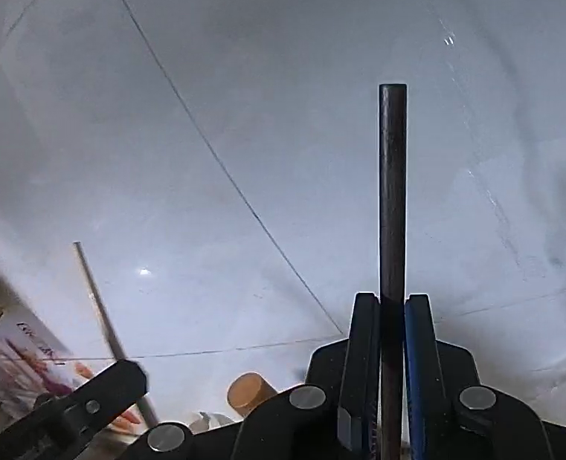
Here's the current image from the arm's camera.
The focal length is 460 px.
How far is the spot at (16,10) from where the picture was taken? Round it. -> approximately 24 cm
Of the spot at (446,8) and the spot at (290,248), which one is farther from the camera? -> the spot at (290,248)
Would you say the spot at (481,276) is behind the spot at (115,296), depth-wise, from the camera's view? Reply YES or NO. -> NO
